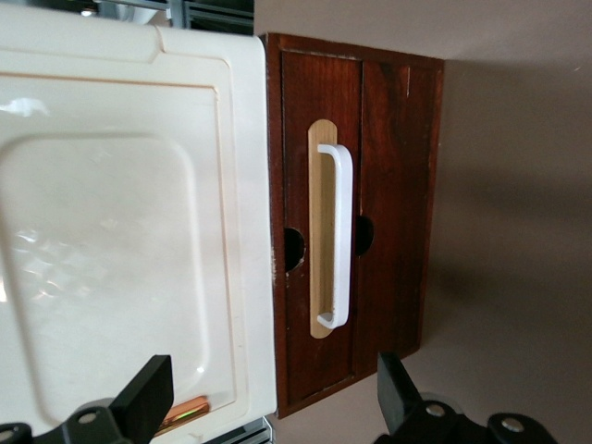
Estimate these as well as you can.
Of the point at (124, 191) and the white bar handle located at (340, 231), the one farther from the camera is the white bar handle located at (340, 231).
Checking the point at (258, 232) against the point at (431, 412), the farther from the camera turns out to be the point at (258, 232).
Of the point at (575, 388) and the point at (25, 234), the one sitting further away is the point at (575, 388).
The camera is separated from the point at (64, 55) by 205mm.
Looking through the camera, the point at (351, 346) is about 398mm away.
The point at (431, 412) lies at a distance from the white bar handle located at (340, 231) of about 212mm.
